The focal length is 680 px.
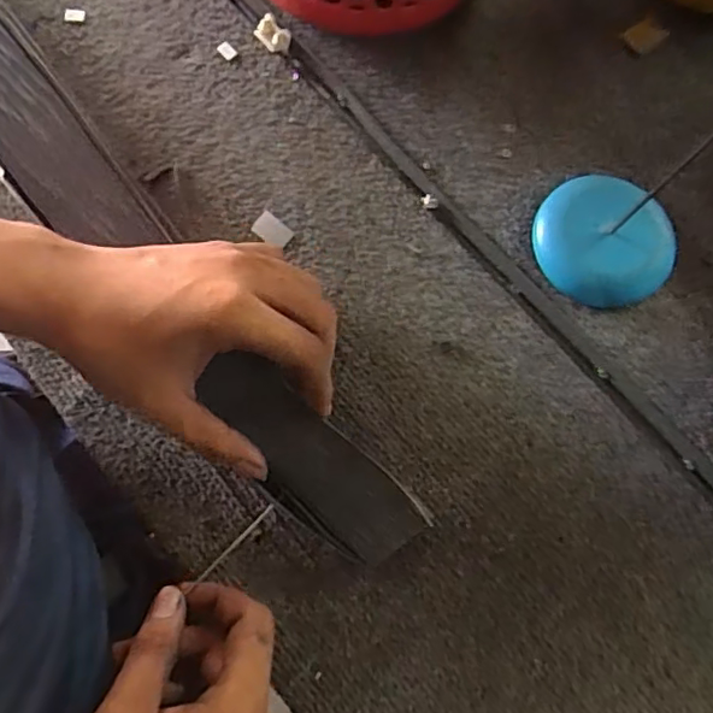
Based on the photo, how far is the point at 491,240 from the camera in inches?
16.84

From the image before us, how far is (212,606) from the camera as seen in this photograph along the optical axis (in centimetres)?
35.8

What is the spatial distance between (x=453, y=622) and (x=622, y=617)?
0.093 m

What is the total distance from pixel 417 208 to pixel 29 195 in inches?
9.33

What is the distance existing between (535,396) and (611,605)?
123 mm

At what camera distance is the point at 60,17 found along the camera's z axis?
1.521ft

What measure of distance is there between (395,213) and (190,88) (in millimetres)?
162

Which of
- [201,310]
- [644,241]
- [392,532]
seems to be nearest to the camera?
[201,310]

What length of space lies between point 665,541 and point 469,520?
0.365 ft

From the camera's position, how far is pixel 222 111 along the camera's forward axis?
450 millimetres

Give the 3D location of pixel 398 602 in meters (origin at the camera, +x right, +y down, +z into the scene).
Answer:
(0.023, 0.138, 0.381)

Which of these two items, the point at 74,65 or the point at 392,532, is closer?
the point at 392,532

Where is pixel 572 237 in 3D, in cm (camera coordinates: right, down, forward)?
(13.2, -7.2, 41.6)

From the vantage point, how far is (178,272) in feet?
1.089

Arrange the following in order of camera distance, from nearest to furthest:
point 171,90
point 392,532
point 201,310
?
point 201,310 < point 392,532 < point 171,90

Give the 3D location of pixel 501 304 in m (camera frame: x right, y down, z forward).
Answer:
(0.089, -0.032, 0.420)

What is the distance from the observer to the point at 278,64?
1.503ft

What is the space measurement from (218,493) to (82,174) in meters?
0.209

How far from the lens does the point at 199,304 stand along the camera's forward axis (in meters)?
0.321

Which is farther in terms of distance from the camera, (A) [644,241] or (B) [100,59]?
(B) [100,59]

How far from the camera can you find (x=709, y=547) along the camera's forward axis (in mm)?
384

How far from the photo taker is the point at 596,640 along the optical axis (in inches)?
14.76
